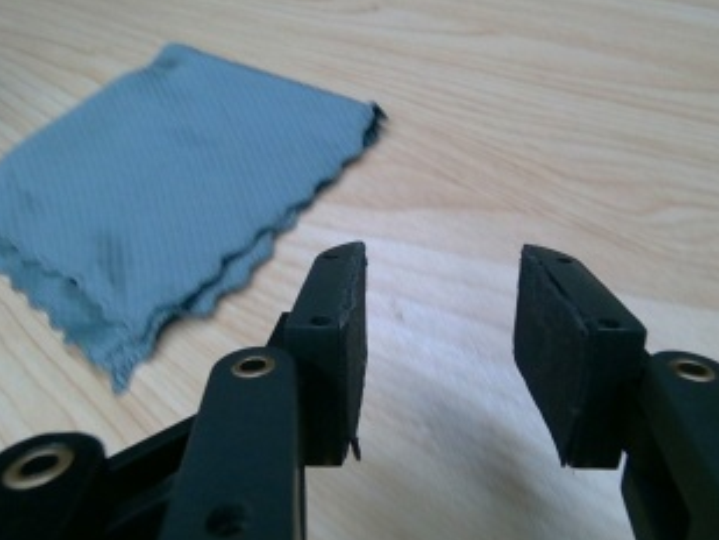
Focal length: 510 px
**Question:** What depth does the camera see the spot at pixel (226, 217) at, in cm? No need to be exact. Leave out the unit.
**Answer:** 19

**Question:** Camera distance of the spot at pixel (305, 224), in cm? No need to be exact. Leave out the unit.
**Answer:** 18

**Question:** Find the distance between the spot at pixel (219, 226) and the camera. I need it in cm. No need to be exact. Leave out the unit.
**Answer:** 18

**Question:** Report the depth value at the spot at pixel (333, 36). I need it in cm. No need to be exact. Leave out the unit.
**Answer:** 25

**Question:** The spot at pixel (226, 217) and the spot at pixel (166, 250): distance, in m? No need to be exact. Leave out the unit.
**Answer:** 0.02

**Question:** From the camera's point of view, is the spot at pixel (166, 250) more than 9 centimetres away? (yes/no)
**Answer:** yes

